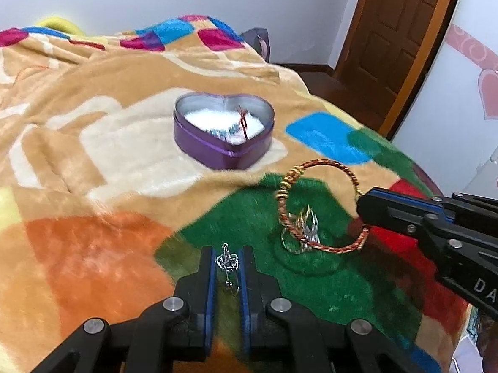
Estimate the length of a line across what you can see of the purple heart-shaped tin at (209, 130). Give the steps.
Real size ~ 9.1 cm
Opposite edges: (174, 129), (271, 133)
Size in the image = sqrt((271 - 174)**2 + (133 - 129)**2) = 97 px
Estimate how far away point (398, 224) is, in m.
0.116
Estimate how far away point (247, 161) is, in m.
0.226
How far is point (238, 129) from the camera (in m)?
0.239
